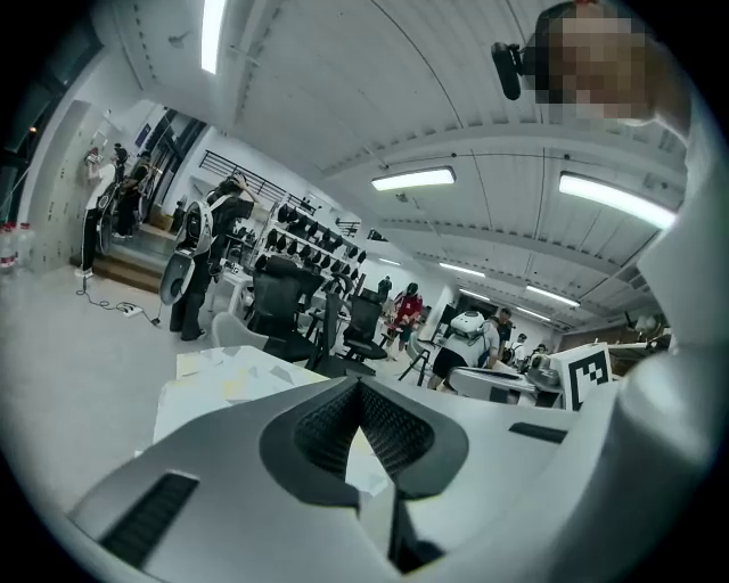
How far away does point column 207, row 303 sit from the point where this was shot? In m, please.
2.113 m
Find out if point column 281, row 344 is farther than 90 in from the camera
No
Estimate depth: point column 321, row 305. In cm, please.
358.4 cm
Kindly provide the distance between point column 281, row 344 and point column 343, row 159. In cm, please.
291.0 cm
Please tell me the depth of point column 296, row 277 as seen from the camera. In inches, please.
71.4 in
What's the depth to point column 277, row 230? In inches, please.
95.0 in
